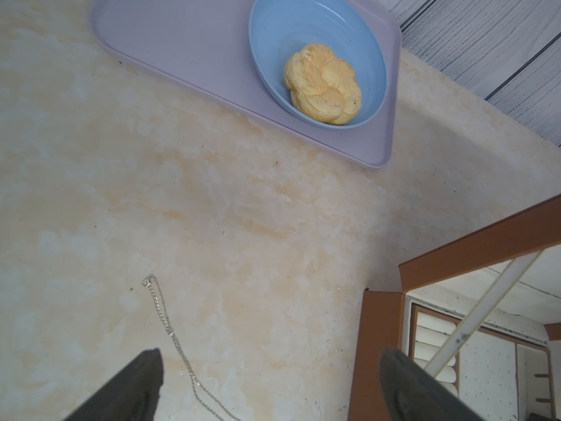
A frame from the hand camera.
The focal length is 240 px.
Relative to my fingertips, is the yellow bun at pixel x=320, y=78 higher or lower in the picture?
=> higher
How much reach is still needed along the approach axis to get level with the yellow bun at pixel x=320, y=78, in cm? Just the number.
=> 25.0
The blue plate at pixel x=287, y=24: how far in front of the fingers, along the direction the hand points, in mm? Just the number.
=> 325
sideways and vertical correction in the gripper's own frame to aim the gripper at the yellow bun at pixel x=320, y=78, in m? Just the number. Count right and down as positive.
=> 0.065, -0.104
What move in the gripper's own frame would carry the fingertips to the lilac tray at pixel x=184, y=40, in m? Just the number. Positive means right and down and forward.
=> -0.090, -0.140, 0.264
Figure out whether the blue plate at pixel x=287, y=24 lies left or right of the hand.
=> right
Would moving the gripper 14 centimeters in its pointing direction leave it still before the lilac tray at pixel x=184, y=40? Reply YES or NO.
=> YES
